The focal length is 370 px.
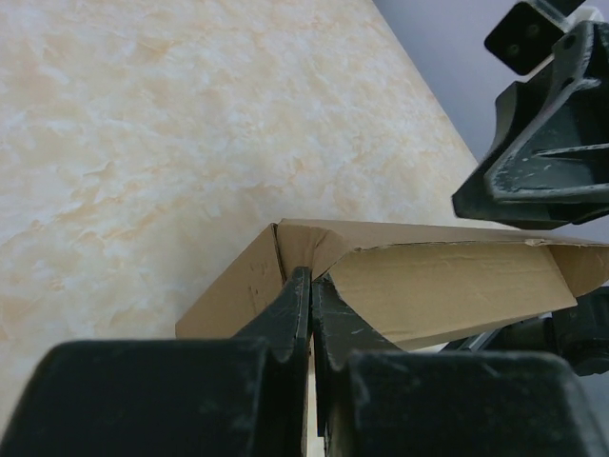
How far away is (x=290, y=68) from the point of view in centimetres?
53.2

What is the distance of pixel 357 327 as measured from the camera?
0.087 meters

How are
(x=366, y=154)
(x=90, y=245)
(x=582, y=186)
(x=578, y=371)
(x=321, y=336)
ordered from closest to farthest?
(x=321, y=336) < (x=582, y=186) < (x=90, y=245) < (x=578, y=371) < (x=366, y=154)

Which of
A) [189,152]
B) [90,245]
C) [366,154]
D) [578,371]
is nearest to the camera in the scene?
[90,245]

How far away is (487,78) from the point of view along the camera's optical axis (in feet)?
2.363

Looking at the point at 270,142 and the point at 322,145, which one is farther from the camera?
the point at 322,145

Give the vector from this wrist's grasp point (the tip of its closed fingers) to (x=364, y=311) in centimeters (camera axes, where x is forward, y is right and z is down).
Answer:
(3.7, 2.7, 2.2)

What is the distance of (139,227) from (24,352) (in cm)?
12.1

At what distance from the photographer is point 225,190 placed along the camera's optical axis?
38.3 centimetres

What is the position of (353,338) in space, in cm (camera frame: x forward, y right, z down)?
(8.1, 1.0, 2.4)

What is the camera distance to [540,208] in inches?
8.28

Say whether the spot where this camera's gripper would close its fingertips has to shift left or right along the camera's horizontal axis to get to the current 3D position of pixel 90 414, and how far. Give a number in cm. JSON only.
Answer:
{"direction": "left", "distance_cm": 1.9}

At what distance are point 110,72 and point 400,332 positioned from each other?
0.371 meters

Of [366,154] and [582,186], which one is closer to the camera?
[582,186]

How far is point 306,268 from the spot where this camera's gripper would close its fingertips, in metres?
0.005

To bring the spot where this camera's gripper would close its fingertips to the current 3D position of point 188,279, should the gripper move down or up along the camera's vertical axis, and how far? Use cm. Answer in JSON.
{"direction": "down", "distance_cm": 2.5}

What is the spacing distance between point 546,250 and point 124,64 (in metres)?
0.445

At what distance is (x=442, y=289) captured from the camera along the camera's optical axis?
22.4cm

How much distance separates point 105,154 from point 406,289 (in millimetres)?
286

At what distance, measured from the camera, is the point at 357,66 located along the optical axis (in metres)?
0.635

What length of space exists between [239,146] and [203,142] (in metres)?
0.042

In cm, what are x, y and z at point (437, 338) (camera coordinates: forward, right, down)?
(20.5, 7.1, 6.1)

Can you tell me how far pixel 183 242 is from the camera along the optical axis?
1.098 ft

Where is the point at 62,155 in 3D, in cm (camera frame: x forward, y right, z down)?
(31.1, -20.9, -6.2)

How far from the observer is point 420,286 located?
216mm

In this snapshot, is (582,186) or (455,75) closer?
(582,186)

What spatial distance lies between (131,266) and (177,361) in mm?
301
